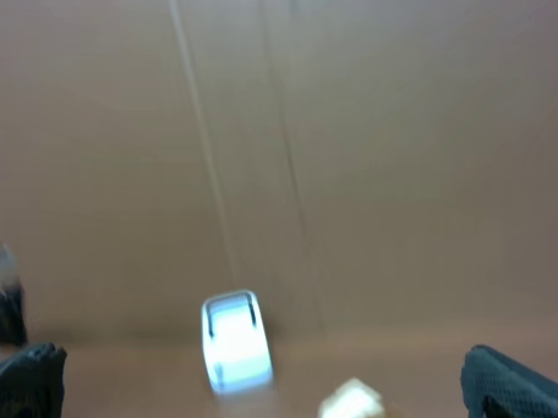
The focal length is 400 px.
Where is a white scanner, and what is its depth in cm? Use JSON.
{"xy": [236, 356], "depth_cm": 55.0}
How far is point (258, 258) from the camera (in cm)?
68.2
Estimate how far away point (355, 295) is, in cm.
64.3
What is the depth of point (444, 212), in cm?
57.2
